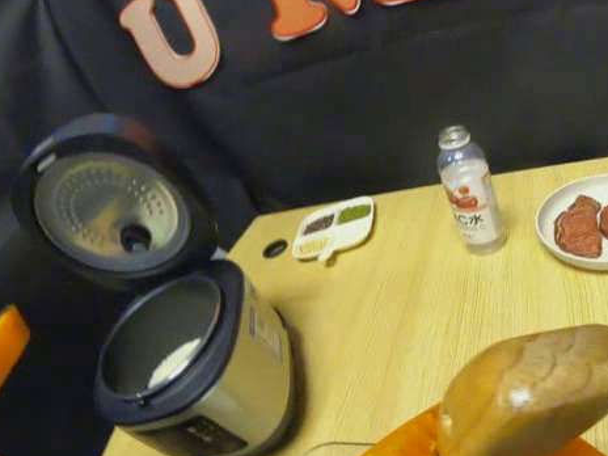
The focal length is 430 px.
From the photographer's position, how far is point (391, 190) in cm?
86.0

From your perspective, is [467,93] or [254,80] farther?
[254,80]

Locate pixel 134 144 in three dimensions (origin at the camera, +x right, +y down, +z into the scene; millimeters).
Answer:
(-169, -83, 375)

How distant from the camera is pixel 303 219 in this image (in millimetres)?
900

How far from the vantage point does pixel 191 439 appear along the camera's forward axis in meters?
0.347

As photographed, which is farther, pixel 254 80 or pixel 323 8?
pixel 254 80

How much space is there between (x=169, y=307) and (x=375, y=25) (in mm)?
574

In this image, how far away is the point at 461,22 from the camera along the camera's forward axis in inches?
22.39

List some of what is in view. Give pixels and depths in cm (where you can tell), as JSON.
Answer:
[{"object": "wooden spoon", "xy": [540, 404]}, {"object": "drink bottle", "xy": [471, 197], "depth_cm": 47.8}, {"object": "cooker", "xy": [199, 380], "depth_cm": 34.0}, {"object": "small divided dish", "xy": [333, 229], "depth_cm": 76.2}]

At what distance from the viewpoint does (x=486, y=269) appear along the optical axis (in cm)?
50.2

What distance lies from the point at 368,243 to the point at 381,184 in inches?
8.30

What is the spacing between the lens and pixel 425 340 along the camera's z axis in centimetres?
45.4

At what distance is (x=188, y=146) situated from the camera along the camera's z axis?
0.993 metres

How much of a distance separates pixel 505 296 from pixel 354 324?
0.200 metres

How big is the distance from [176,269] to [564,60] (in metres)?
0.664

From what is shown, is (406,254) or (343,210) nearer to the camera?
(406,254)

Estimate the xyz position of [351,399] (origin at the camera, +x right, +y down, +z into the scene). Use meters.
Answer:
(0.039, 0.213, 0.435)

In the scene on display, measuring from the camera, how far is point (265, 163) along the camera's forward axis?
0.940 meters
